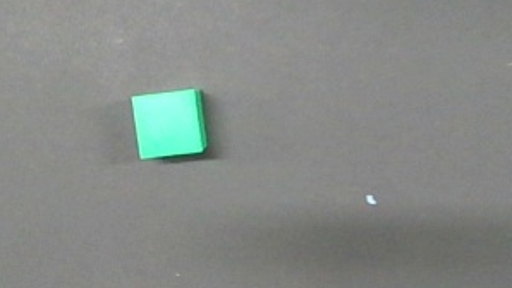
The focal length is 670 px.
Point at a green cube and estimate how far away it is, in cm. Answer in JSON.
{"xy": [169, 120], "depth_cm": 37.1}
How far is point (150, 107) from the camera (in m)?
0.37
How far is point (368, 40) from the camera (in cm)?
39.2
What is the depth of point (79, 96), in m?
0.40
